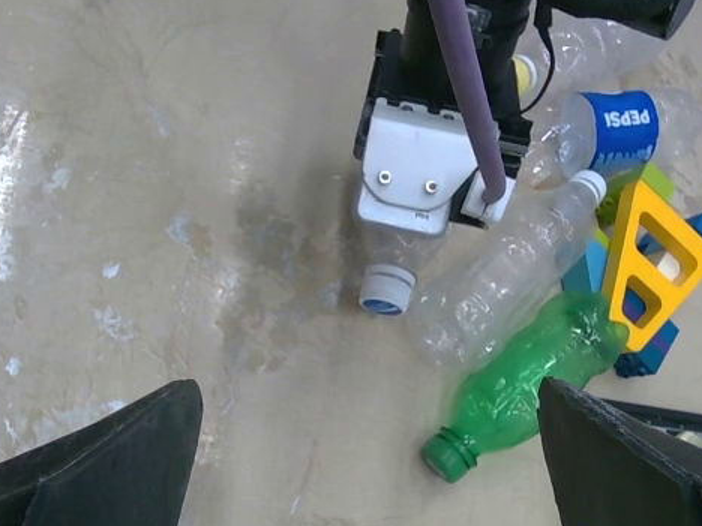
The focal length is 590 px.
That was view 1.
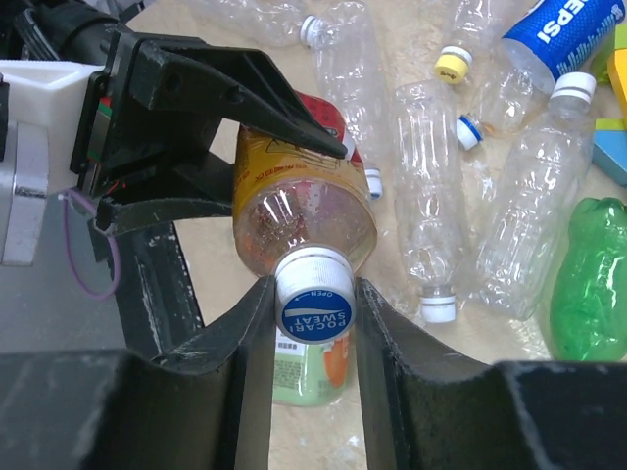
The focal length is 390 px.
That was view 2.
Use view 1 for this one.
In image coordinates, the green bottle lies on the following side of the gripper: right.
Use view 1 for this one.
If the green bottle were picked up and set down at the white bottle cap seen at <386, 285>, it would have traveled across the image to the left.
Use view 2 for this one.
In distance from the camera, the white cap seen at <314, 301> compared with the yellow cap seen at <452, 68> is closer.
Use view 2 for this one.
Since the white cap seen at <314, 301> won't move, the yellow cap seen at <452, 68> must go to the left in the image to meet it.
